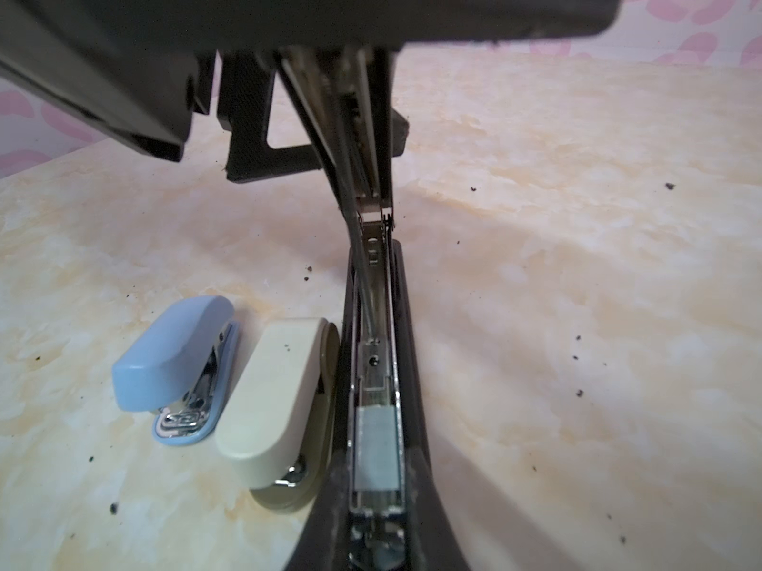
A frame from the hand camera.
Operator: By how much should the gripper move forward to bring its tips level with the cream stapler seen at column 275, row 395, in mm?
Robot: 15 mm
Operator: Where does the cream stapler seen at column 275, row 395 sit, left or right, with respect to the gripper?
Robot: left
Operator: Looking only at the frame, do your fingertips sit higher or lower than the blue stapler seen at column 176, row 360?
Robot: lower
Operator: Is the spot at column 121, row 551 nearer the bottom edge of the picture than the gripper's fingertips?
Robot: yes
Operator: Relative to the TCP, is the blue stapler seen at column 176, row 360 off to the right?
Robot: no
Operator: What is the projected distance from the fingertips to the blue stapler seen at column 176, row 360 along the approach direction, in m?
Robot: 0.034 m
